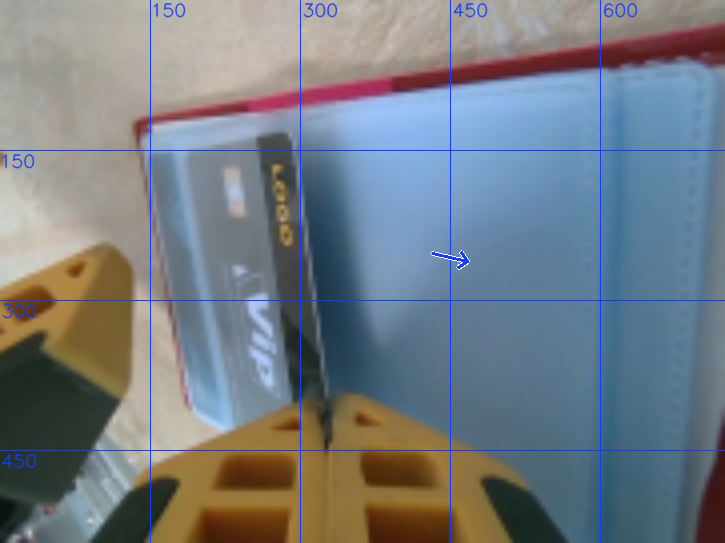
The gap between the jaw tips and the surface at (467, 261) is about 1.6 in.
